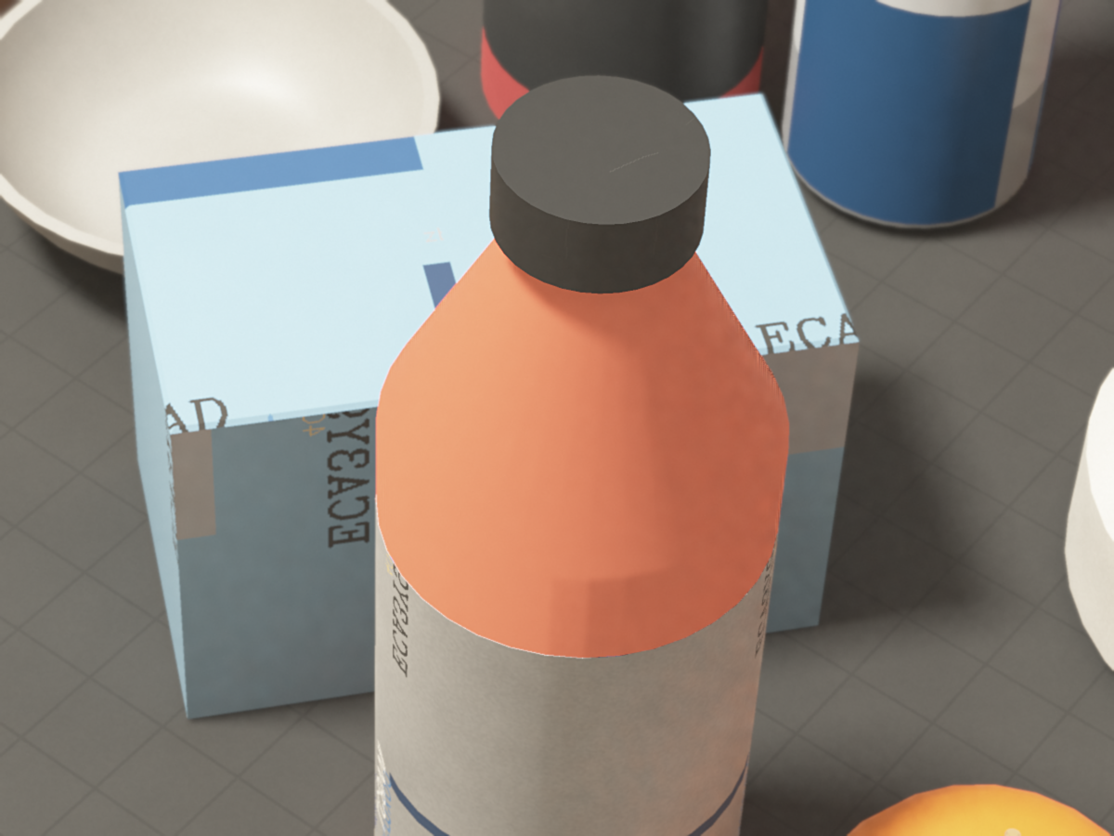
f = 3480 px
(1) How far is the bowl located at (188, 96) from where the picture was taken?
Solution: ~738 millimeters
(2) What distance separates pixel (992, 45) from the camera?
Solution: ~686 millimeters
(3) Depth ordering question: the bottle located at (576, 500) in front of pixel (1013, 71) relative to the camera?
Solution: Yes
